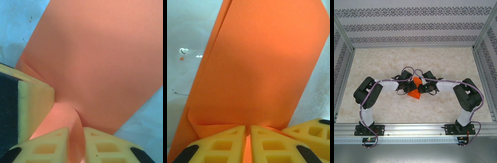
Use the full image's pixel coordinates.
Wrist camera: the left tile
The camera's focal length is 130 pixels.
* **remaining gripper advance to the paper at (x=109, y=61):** 0.014 m.
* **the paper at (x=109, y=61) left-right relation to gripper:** Right.
